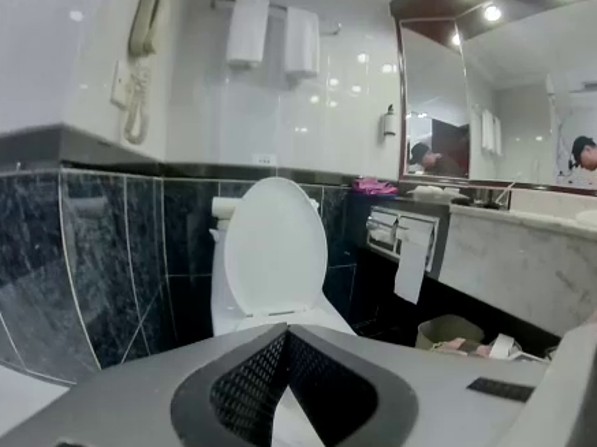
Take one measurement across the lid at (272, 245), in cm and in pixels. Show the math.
Real size ≈ 34.8 cm
Endpoints: (224, 251), (325, 240)
Size in pixels = √((325 − 224)² + (251 − 240)²) = 102 px
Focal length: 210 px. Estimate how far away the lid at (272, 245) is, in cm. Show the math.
Distance = focal length × real size / size in pixels = 210 × 34.8 / 102 = 71.6 cm
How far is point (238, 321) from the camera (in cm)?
59.6
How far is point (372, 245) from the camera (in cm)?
82.0
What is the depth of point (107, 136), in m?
0.316
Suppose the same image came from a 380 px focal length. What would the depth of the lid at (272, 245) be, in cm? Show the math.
Distance = focal length × real size / size in pixels = 380 × 34.8 / 102 = 129.6 cm
